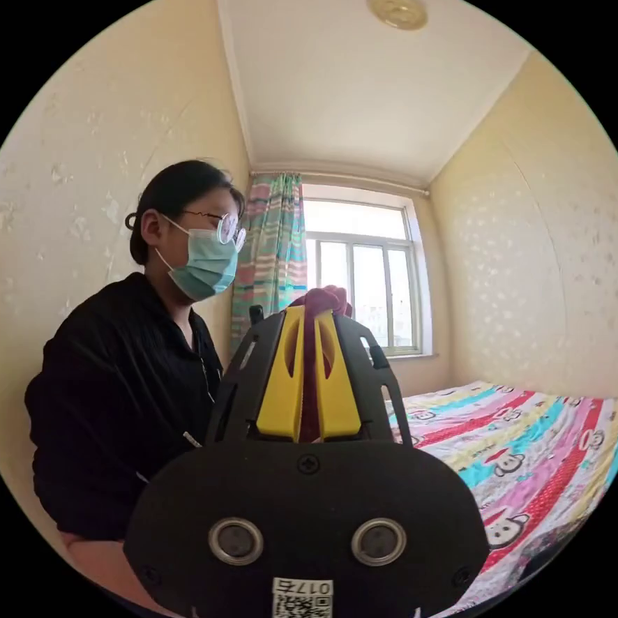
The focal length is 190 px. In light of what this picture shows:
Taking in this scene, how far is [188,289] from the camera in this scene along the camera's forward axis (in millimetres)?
275

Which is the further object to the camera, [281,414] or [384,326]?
[384,326]

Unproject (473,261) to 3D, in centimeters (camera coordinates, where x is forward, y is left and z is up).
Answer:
(163.8, -176.8, 52.7)

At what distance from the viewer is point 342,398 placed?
6.8 centimetres

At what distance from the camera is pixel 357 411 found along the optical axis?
2.48 inches

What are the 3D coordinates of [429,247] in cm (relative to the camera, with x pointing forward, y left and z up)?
(217.4, -154.1, 79.0)

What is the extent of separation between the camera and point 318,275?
2.274 metres

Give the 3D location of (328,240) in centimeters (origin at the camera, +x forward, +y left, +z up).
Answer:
(239.0, -24.2, 86.0)

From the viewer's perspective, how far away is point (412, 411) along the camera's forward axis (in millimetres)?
1108

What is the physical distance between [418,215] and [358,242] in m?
0.962

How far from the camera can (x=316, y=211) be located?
2513 mm

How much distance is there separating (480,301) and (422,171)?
1.853 metres

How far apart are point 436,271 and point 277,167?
251.2cm

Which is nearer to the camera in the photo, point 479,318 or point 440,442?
point 440,442

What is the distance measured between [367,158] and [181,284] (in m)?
2.819

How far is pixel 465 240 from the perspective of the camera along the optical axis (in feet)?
5.624

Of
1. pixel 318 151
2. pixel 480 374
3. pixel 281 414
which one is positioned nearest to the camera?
pixel 281 414

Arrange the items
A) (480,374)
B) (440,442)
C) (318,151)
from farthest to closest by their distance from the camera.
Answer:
(318,151) > (480,374) > (440,442)

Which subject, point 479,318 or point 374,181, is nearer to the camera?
point 479,318

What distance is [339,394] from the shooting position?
0.227 feet

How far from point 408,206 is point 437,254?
0.843 m

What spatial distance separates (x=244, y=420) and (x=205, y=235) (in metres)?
0.278

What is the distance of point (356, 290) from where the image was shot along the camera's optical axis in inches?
89.25
